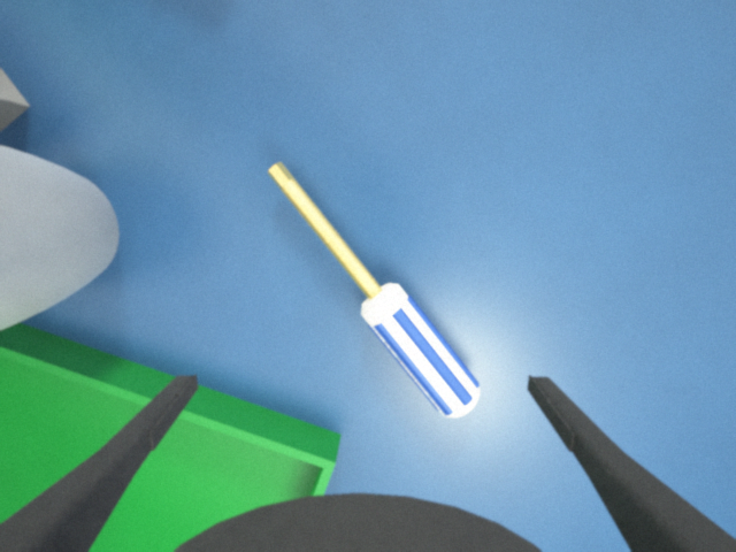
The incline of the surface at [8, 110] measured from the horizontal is 90 degrees.
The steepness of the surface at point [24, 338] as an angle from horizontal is 90 degrees.
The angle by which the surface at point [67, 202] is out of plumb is 7 degrees.
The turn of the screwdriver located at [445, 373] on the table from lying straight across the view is 52 degrees.
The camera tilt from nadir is 11 degrees.
